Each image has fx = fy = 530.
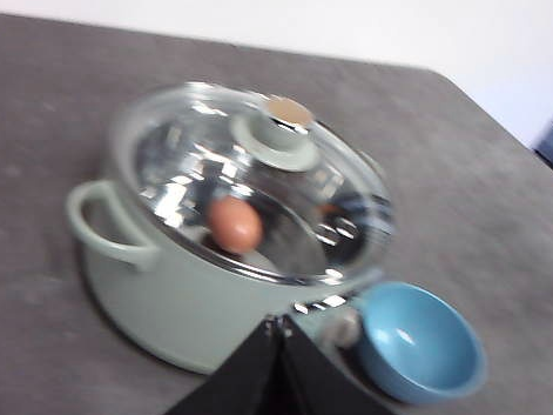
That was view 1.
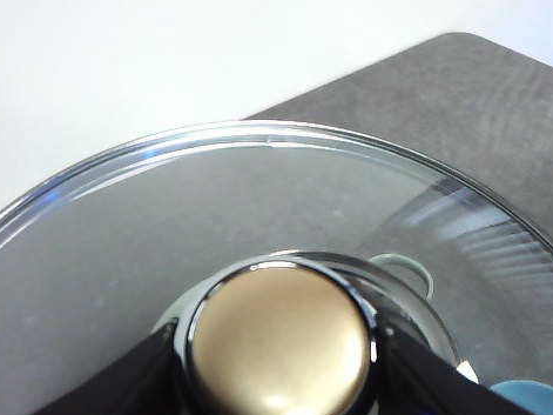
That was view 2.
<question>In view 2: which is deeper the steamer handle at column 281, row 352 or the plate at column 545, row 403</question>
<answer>plate</answer>
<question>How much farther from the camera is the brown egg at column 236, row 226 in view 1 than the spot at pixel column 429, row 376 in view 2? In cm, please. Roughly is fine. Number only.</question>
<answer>36</answer>
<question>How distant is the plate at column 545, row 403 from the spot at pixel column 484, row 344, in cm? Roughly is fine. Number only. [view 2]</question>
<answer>7</answer>
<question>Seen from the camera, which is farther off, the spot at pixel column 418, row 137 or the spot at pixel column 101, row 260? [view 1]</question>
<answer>spot at pixel column 418, row 137</answer>
